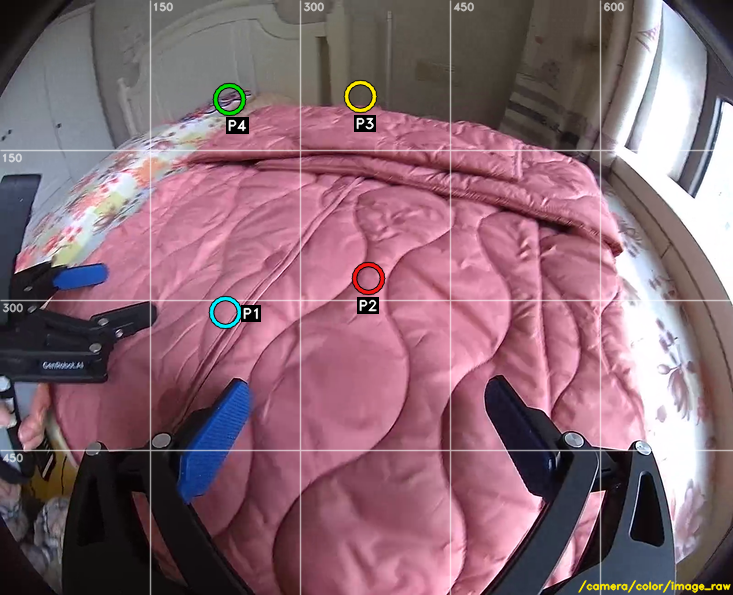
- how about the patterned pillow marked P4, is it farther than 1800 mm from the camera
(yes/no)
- No
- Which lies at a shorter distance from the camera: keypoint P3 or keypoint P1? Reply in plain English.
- Keypoint P1 is the nearer one.
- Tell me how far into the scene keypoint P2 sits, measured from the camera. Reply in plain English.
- Somewhere near 166 mm.
